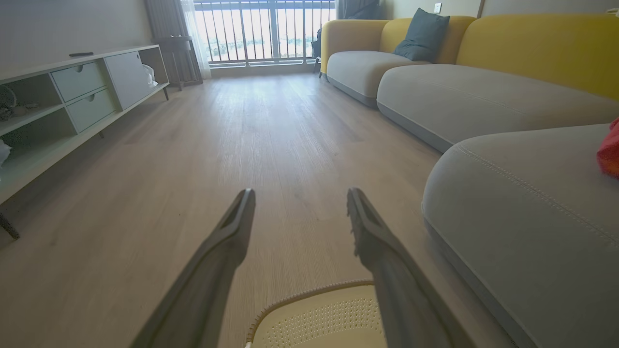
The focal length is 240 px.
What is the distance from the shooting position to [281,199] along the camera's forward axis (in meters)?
0.934

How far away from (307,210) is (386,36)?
7.352 ft

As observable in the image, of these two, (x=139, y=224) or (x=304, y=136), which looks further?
(x=304, y=136)

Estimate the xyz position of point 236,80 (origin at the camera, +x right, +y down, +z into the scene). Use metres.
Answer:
(-0.918, -1.124, 3.058)

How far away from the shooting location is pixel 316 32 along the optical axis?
134.58 inches

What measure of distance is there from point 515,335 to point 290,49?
12.434 ft

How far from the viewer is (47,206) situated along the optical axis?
92.4 cm

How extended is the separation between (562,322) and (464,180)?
284 millimetres

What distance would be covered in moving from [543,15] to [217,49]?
11.188 feet

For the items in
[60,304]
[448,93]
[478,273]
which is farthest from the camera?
[448,93]

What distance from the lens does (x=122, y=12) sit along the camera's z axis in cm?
218.1

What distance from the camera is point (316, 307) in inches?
17.94

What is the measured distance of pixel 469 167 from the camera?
0.515 metres

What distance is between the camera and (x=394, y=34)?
7.252 feet

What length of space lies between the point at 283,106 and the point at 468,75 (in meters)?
1.330

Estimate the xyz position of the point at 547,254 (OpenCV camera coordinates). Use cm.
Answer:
(37.9, 13.8, 35.5)

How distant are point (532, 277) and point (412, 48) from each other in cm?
183.0

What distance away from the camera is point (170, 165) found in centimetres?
119.0

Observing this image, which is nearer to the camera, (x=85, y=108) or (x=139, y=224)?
(x=139, y=224)

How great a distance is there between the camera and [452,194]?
21.79 inches

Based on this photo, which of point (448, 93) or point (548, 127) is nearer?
point (548, 127)

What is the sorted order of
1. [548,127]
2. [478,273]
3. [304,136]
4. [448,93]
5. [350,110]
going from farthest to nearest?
[350,110], [304,136], [448,93], [548,127], [478,273]

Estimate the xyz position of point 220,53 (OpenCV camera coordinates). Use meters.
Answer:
(-1.227, -1.612, 3.343)
